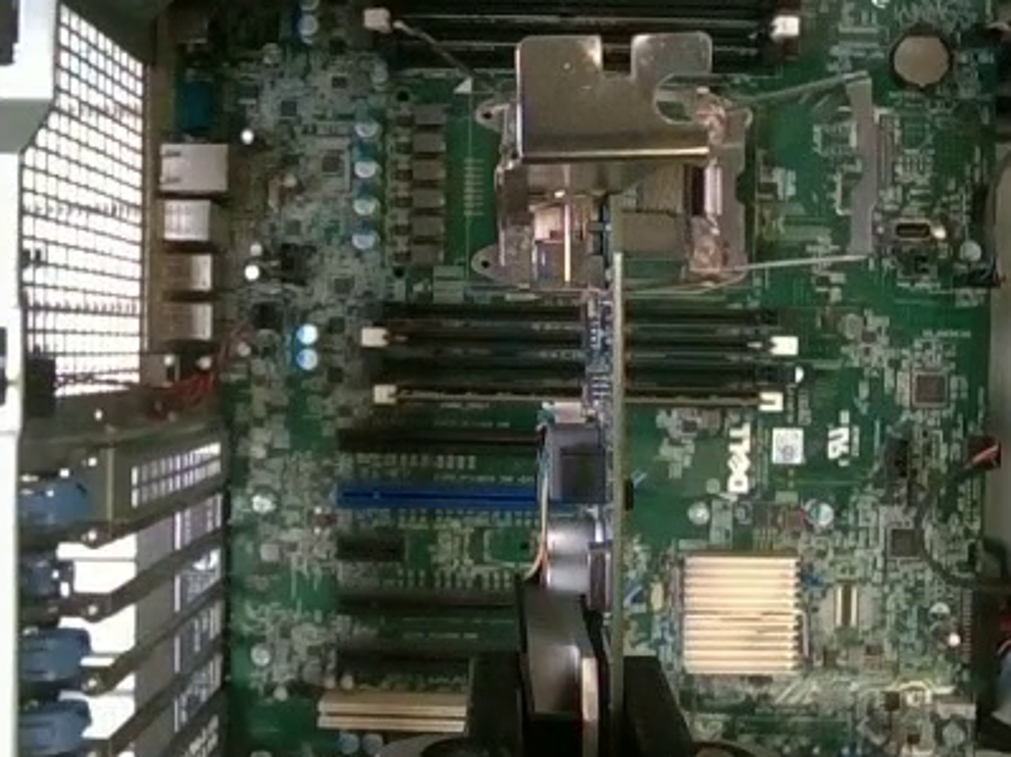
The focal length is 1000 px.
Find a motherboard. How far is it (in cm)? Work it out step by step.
Position in the image: (401, 302)
Edge pixels: (221, 356), (986, 356)
Span in the image = 986 − 221 = 765 px
Real span ≈ 28.5 cm
Depth = focal length × real span / span in the image = 1000 × 28.5 / 765 = 37.3 cm
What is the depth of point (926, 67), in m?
0.360
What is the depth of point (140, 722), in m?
0.296
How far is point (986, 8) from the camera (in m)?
0.364
